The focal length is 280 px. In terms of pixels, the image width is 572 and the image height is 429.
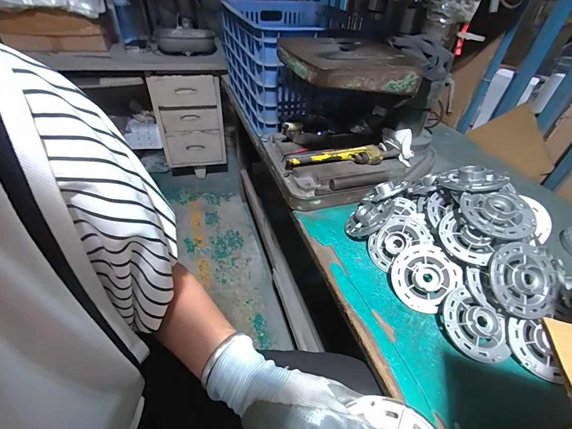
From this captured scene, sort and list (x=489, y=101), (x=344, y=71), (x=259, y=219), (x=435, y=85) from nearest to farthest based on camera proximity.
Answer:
(x=344, y=71) < (x=435, y=85) < (x=489, y=101) < (x=259, y=219)

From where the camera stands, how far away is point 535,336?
1.334 feet

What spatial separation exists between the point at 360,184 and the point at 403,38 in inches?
13.58

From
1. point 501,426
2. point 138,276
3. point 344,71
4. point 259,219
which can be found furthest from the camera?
point 259,219

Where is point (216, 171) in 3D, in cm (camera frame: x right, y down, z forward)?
(-48.4, -29.7, 197.6)

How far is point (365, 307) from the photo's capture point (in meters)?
0.47

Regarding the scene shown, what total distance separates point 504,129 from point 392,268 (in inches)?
27.83

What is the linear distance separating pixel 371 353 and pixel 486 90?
982 millimetres

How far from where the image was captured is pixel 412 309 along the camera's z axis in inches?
18.20

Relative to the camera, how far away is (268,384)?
0.735 ft

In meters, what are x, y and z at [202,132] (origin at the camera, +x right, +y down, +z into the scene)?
(-0.487, -0.475, 1.659)

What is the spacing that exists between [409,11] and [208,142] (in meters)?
1.19

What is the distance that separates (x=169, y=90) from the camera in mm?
1488

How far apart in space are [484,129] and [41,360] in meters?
1.15

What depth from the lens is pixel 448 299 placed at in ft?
1.43

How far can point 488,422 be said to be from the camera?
13.55 inches

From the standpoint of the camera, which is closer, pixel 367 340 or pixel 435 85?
pixel 367 340

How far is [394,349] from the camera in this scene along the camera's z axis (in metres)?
0.41

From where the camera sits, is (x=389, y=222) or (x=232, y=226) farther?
(x=232, y=226)

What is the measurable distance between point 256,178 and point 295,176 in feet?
4.83

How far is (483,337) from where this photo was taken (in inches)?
16.81

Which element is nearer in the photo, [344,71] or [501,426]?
[501,426]

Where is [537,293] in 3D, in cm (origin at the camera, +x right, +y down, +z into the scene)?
(36.9, 11.6, 40.4)
